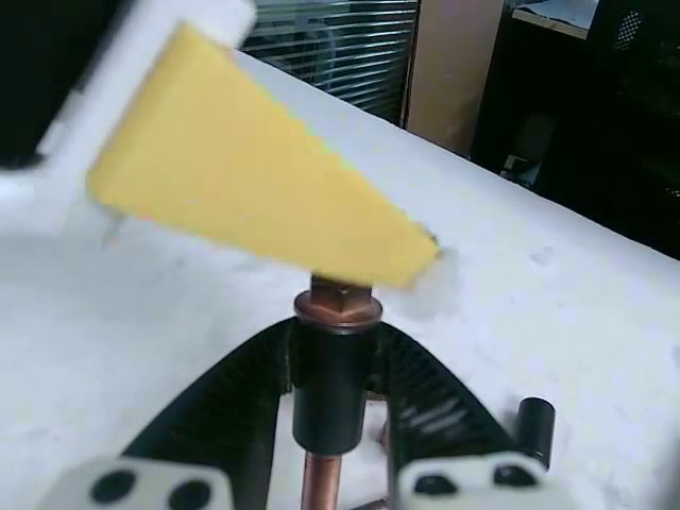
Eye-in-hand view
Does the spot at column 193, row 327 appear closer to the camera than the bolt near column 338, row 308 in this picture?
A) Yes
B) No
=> B
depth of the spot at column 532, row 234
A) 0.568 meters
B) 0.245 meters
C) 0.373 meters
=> C
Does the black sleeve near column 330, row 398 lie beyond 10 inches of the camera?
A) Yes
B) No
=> B
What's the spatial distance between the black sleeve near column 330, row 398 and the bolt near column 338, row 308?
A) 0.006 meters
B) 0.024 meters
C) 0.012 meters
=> B
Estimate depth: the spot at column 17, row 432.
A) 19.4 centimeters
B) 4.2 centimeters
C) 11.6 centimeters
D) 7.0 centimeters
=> A
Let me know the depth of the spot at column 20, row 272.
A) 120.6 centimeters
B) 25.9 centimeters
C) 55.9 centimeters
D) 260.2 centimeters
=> B
